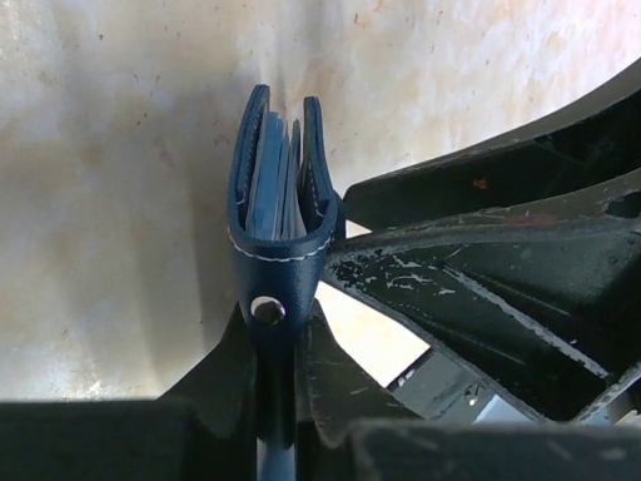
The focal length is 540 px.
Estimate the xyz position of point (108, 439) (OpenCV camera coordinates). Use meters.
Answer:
(-0.013, 0.012, 0.033)

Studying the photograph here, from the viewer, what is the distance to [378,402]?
0.264 ft

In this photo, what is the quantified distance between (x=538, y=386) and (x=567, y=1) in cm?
30.0

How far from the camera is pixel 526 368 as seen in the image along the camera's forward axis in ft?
0.515

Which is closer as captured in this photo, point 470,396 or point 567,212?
point 567,212

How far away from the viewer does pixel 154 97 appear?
14.1 cm

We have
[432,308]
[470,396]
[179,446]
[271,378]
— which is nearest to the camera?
[179,446]

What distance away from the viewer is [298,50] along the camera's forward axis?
0.179 m

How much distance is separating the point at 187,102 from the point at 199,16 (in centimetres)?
2.3

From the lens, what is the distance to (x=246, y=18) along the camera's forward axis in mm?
157

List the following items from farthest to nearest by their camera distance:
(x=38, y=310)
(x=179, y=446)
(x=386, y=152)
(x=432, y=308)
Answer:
1. (x=386, y=152)
2. (x=432, y=308)
3. (x=38, y=310)
4. (x=179, y=446)

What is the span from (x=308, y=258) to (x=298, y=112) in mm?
100

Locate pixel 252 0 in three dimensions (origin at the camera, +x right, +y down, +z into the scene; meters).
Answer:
(-0.020, -0.070, 0.157)

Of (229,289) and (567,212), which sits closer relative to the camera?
(567,212)

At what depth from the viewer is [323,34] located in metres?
0.186

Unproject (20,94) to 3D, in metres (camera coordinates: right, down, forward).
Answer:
(-0.066, -0.032, 0.114)

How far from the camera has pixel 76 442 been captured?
0.106ft

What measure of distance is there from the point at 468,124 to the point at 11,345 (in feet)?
0.810

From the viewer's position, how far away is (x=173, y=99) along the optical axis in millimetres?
146

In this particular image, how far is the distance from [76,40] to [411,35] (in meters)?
0.148

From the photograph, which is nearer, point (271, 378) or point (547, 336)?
point (271, 378)

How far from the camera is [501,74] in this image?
312 millimetres
